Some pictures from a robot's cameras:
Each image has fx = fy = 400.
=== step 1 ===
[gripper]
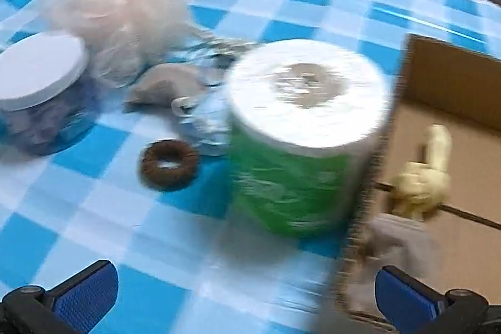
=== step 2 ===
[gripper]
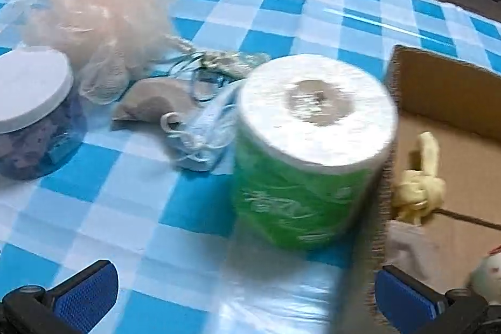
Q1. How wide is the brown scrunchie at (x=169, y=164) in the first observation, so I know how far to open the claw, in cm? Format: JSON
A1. {"result_cm": 4.9}

